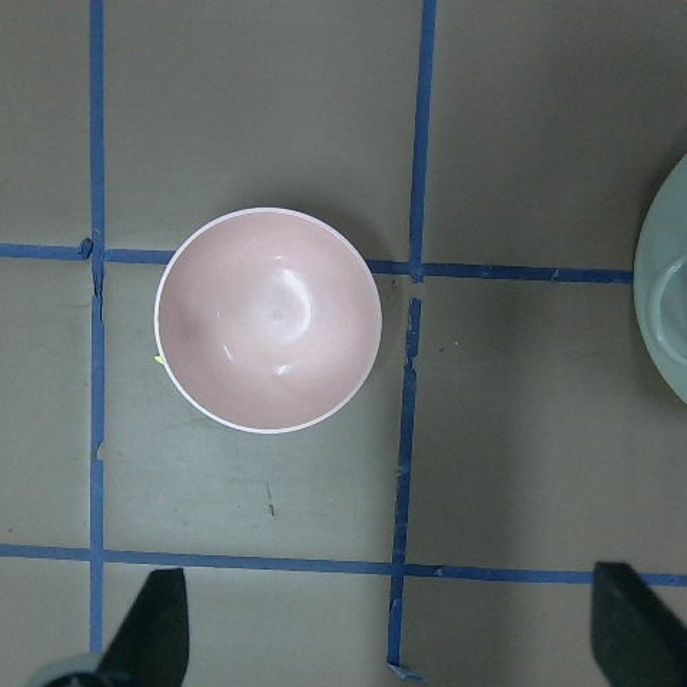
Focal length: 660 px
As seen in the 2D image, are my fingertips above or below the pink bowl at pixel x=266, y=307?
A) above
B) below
B
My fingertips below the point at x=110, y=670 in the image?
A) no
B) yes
A
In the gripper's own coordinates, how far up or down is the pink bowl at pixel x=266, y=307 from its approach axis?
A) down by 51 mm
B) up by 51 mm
B
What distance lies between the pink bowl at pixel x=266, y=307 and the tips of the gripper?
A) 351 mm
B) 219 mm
A
